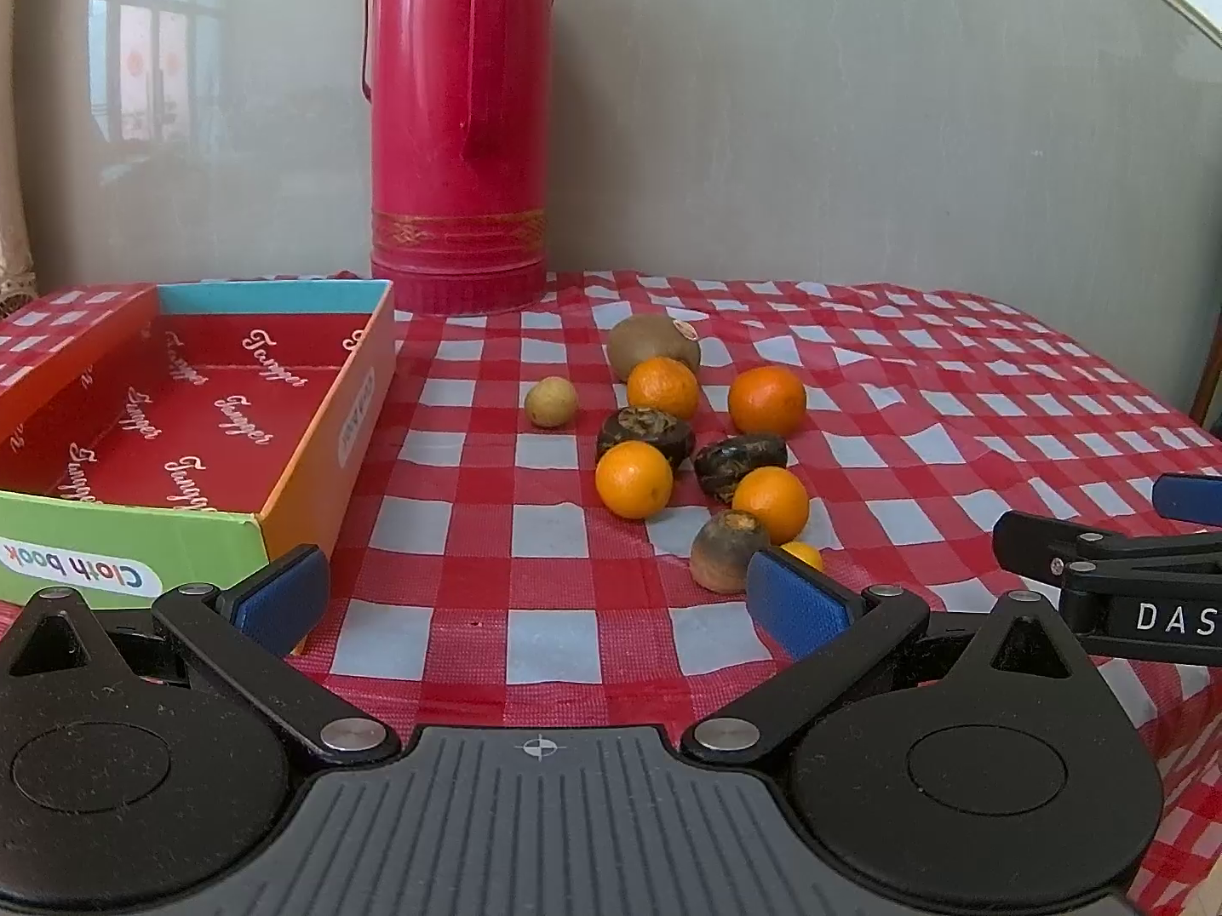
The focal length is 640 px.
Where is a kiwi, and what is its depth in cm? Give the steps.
Pixel: (654, 344)
Opposite edges: (607, 351), (697, 340)
Size in pixels = √((697 - 607)² + (351 - 340)²) = 91 px
Physical size ≈ 5.3 cm
Distance = focal length × physical size / size in pixels = 640 × 5.3 / 91 = 37.3 cm
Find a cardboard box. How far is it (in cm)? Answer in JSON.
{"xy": [158, 421], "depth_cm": 30.5}
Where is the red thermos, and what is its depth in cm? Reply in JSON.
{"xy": [459, 90], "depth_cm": 40.3}
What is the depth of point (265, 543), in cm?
15.7
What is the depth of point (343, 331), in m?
0.37
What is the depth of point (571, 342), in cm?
43.6
